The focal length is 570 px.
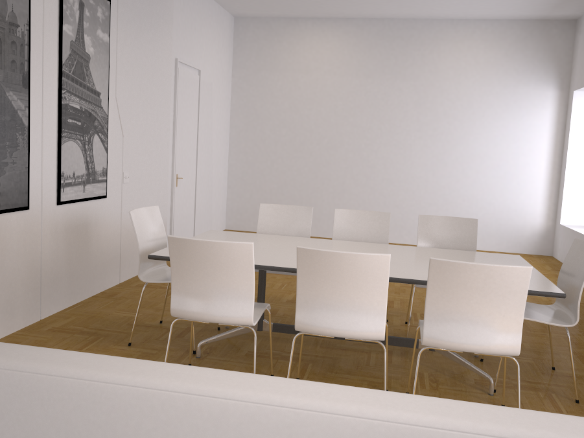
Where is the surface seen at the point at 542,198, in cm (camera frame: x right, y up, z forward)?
(378, 31, 876)

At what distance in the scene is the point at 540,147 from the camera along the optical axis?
868 centimetres

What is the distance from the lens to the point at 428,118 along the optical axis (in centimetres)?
893

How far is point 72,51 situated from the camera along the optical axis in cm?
453

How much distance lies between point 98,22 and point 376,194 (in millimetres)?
5431

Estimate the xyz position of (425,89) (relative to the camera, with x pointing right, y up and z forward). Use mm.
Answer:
(2065, 2001, 8891)

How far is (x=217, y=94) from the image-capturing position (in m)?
8.75

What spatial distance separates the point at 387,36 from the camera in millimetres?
8902

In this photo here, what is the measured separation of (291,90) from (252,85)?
654 mm

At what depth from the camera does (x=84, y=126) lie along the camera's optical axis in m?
4.79

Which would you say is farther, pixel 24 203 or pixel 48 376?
pixel 24 203

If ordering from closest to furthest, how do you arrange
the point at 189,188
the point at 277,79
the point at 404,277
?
the point at 404,277 < the point at 189,188 < the point at 277,79

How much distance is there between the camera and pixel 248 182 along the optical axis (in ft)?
31.4

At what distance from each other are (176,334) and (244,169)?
5.52 m

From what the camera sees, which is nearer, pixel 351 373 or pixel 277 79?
pixel 351 373

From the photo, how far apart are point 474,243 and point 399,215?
449cm

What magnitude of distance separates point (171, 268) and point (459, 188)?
22.0ft

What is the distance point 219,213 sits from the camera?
9.32 meters

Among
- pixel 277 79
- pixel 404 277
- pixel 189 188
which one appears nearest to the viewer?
pixel 404 277

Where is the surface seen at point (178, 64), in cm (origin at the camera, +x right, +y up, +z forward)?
(-142, 194, 715)

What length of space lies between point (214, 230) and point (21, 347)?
314 cm

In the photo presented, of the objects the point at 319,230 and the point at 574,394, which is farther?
the point at 319,230

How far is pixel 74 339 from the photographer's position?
13.3ft
